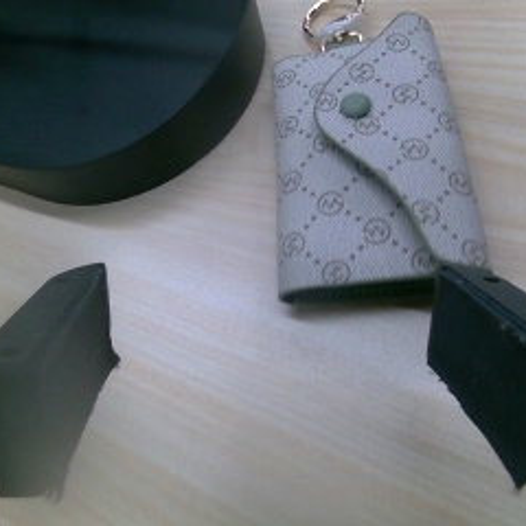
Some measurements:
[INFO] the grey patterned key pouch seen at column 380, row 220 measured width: 6.0cm
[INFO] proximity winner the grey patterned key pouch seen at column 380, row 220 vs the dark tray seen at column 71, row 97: The grey patterned key pouch
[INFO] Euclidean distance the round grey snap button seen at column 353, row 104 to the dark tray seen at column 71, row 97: 15.4cm
